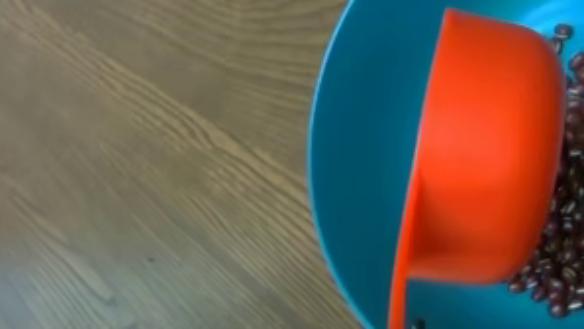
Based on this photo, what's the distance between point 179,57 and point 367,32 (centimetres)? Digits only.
29.7
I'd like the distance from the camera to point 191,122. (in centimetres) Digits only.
49.1
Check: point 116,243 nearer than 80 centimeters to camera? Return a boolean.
True
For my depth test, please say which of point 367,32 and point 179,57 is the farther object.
point 179,57
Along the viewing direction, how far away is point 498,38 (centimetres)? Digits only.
14.0
